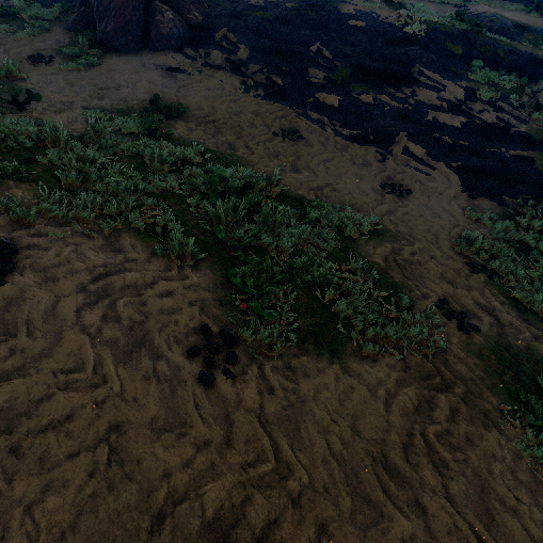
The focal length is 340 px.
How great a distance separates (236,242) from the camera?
4045mm

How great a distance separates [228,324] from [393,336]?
172 cm

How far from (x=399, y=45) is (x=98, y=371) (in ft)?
39.2

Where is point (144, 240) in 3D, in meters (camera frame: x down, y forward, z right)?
(-0.36, 3.80, -1.47)

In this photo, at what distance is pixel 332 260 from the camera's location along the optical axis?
4.67m

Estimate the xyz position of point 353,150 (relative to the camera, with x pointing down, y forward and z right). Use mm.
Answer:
(-2912, 8170, 1945)

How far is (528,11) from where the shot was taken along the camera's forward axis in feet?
46.4

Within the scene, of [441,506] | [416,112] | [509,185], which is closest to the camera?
[441,506]

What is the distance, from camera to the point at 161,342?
279 centimetres

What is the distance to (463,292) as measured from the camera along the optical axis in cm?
498

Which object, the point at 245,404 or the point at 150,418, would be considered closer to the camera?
the point at 150,418

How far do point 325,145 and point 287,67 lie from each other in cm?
337

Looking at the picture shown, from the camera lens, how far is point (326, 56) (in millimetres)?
9917

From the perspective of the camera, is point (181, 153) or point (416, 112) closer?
point (181, 153)

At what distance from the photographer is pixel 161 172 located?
5.28 meters

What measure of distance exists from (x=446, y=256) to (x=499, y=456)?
11.1 feet

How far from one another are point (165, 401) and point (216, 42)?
11.1 meters

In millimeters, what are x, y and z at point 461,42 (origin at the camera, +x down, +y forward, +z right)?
(-7038, 10435, 5771)

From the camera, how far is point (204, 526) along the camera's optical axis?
2.00 meters

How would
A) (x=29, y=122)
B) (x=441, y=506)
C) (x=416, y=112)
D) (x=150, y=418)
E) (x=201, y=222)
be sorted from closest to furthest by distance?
(x=150, y=418) → (x=441, y=506) → (x=201, y=222) → (x=29, y=122) → (x=416, y=112)

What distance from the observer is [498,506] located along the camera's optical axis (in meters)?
2.69

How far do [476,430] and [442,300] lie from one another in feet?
5.94
